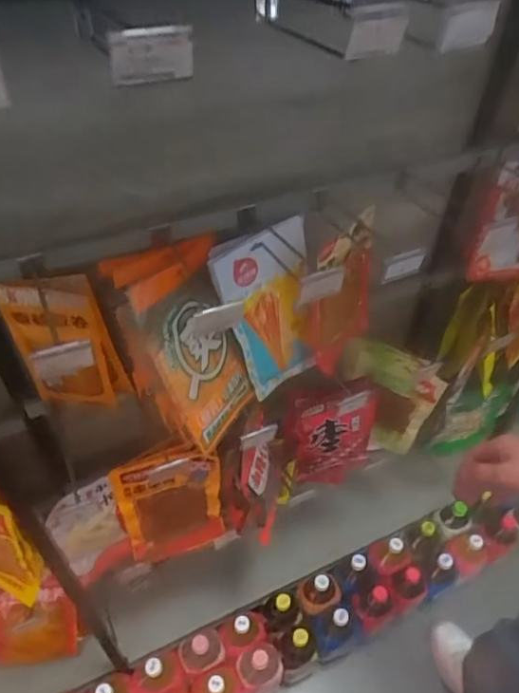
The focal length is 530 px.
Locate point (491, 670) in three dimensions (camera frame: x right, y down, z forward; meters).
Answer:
(0.287, 0.402, 0.641)

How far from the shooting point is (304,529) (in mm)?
1238

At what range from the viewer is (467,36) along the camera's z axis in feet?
1.76

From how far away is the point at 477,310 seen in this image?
1146 mm

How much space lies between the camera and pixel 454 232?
1.03 metres

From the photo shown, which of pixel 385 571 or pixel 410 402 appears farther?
pixel 385 571

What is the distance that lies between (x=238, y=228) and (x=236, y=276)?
0.232ft

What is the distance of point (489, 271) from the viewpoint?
1076 millimetres

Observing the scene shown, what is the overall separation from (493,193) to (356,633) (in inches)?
36.38

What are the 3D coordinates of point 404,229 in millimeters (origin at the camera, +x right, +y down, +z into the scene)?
(275, -222, 1014)

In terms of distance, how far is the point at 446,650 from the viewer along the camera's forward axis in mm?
1130

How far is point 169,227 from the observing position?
0.74 metres

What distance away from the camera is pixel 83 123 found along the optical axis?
708mm

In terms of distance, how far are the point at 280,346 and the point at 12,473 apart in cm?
57.2

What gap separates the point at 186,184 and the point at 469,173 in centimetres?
50.4

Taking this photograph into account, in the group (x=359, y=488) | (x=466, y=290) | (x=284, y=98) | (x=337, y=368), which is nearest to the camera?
(x=284, y=98)

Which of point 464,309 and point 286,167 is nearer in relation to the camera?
point 286,167

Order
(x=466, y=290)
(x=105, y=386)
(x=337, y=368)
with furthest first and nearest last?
(x=466, y=290), (x=337, y=368), (x=105, y=386)

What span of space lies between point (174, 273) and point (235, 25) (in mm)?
294

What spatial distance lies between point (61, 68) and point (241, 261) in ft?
1.02

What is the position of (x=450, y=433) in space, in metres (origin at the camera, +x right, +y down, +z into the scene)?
(0.491, 0.224, 1.356)

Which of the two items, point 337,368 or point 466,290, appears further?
point 466,290

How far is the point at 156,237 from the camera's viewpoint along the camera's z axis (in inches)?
29.08
